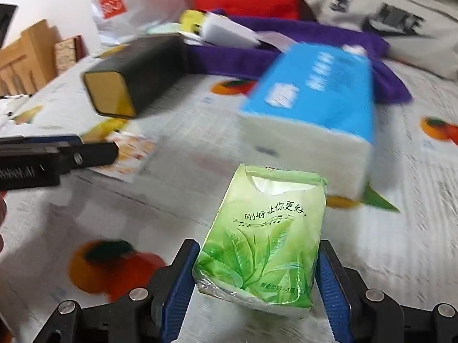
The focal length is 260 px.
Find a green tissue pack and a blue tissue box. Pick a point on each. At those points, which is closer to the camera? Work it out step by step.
Green tissue pack: at (264, 242), depth ≈ 11.0 cm
Blue tissue box: at (313, 102), depth ≈ 15.6 cm
Depths: 11.0 < 15.6
Closer: green tissue pack
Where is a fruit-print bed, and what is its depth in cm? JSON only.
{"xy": [437, 189], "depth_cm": 17.7}
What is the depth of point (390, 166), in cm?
19.6
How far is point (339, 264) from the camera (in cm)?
9.4
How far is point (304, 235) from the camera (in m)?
0.11
